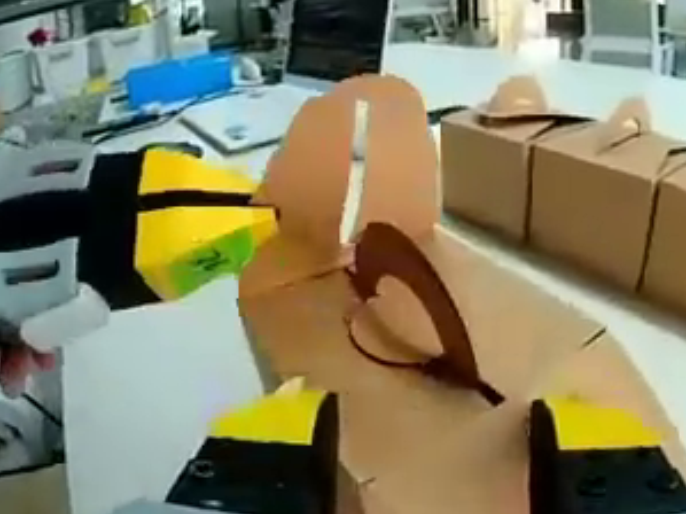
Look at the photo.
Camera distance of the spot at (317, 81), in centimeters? 82 cm
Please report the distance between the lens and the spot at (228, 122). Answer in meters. 0.73 m
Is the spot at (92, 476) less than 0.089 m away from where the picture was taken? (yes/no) no
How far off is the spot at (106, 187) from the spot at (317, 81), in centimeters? 73 cm
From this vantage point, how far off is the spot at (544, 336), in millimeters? 142 mm
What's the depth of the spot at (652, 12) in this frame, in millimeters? 1931 mm
